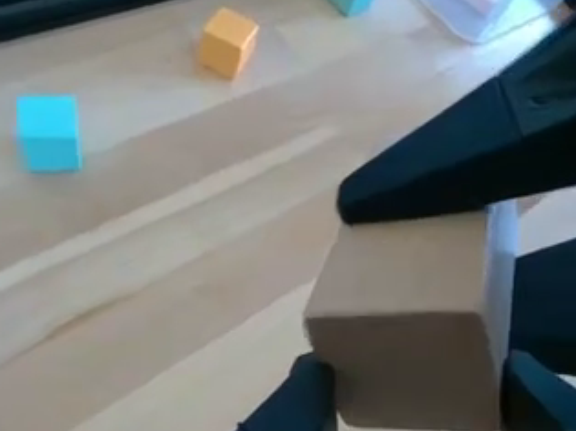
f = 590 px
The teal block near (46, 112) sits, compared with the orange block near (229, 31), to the left in the photo.
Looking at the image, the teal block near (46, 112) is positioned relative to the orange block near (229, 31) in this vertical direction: down.
